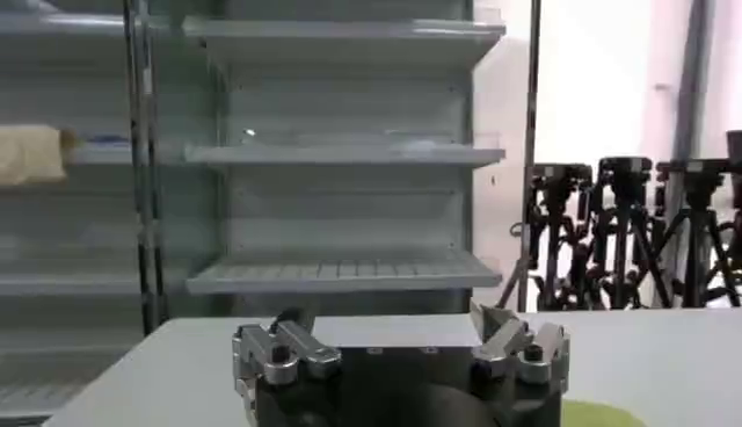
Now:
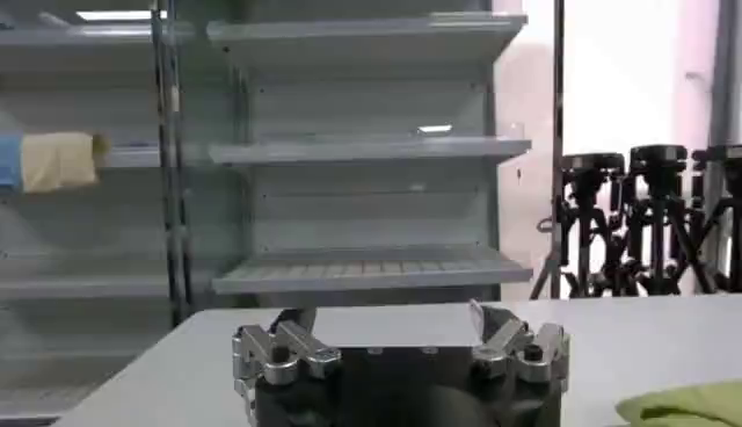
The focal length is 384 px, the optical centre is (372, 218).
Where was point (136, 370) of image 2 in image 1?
[102, 384]
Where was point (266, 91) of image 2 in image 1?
[244, 87]
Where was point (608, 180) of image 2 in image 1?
[577, 189]
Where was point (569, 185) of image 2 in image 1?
[541, 192]
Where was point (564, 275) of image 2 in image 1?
[532, 279]
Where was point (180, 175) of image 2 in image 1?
[153, 173]
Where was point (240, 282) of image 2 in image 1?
[214, 282]
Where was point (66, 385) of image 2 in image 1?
[27, 385]
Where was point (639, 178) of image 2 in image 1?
[606, 187]
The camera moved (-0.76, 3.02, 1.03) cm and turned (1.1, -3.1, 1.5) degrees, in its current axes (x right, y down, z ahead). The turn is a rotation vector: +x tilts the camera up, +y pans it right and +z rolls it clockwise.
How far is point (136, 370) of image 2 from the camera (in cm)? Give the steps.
Same point in image 1: (102, 384)
Lens distortion: small
With the camera's turn undone = (102, 384) rotated by (-1.1, 3.1, -1.5) degrees = (134, 393)
Shift in y = 393 - 370 = 23 px
Pixels from centre = 393 - 218 = 175 px
Depth = (focal length * move down - pixels from centre * move ahead) / shift = (384 * 3.02 - 175 * 1.03) / 23 = (1159.68 - 180.25) / 23 = 979.43 / 23 = 42.6 cm
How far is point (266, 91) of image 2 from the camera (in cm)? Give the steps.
Same point in image 1: (244, 87)
Lens distortion: small
With the camera's turn undone = (244, 87) rotated by (-1.1, 3.1, -1.5) degrees = (264, 100)
Shift in y = 100 - 91 = 9 px, too small to triangulate
Depth by eye: about 141.3 cm
